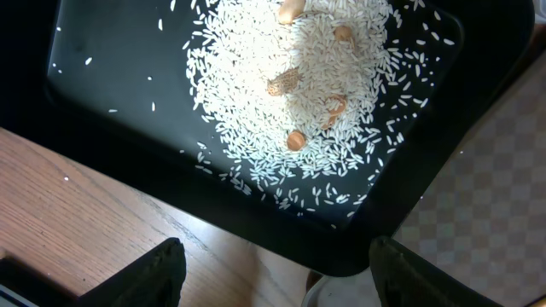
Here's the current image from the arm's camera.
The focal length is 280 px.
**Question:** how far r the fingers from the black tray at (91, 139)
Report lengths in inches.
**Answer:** The gap is 6.6 inches.

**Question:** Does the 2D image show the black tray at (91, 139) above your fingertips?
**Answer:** Yes.

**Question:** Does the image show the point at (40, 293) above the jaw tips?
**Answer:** No.

